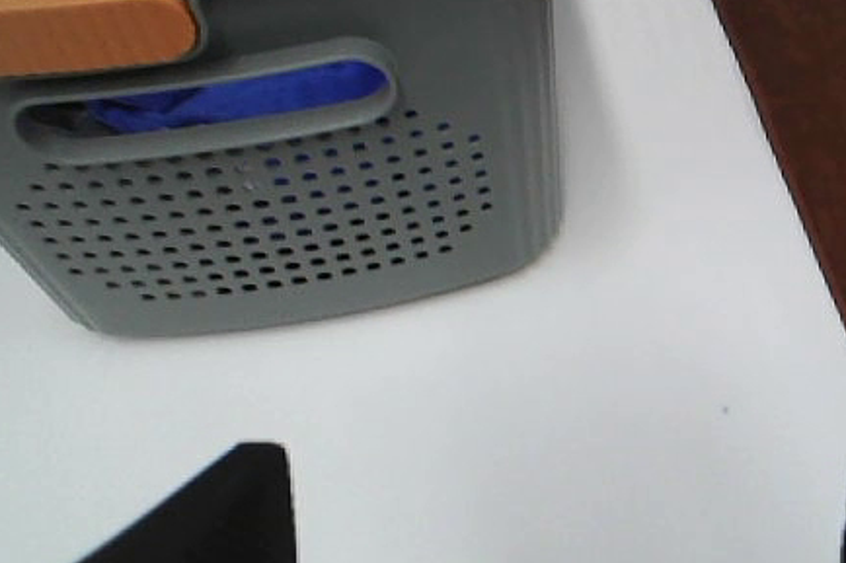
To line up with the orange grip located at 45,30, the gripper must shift left.
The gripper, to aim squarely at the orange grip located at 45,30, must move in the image up.
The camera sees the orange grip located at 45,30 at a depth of 27.1 centimeters.
